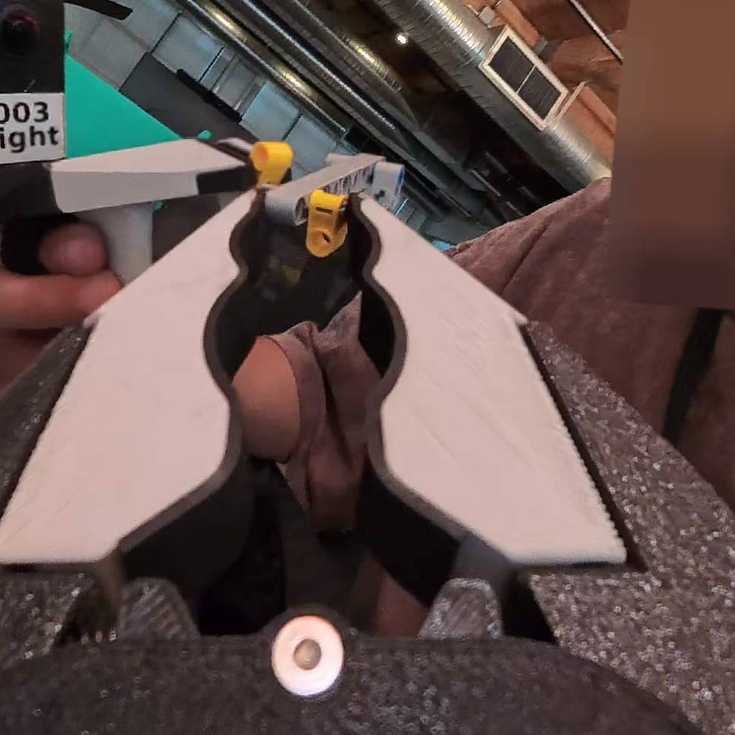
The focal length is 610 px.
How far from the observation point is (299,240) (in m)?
0.154

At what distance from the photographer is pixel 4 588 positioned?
0.204 ft

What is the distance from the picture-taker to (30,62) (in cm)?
22.7

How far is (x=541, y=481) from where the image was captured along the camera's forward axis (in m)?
0.076

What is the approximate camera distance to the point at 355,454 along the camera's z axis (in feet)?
1.538

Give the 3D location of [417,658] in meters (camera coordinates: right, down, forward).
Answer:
(0.004, 0.023, 0.057)

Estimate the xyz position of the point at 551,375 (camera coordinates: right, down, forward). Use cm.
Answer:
(2.5, 0.0, 8.9)

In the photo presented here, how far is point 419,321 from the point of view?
9.6cm

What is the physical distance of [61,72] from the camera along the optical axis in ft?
0.785

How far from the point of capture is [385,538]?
0.080 m

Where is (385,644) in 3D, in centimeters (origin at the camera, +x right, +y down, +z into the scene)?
(0.1, 2.3, 5.8)

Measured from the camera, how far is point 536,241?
44.6 cm
